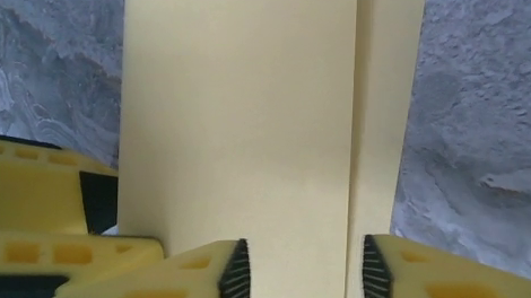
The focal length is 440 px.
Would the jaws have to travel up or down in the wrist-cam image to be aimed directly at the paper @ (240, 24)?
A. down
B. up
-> B.
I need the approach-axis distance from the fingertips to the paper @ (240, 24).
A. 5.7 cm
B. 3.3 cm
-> A.
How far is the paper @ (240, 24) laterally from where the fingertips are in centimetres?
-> Left: 1.9 cm
